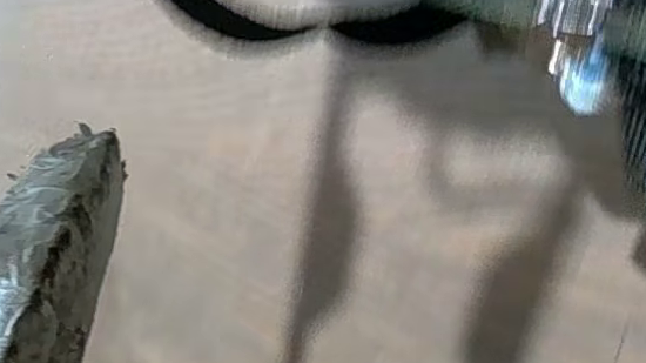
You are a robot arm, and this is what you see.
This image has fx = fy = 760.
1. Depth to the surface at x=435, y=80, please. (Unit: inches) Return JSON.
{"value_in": 11.3}
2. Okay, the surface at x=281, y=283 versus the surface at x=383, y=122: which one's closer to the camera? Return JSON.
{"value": "surface at x=383, y=122"}
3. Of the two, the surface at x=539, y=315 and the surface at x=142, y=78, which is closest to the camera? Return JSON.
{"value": "surface at x=539, y=315"}
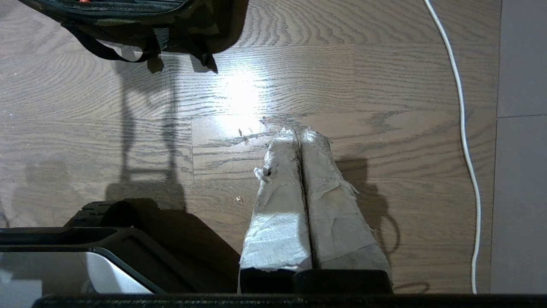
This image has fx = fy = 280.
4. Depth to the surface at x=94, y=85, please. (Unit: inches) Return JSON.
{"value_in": 21.6}
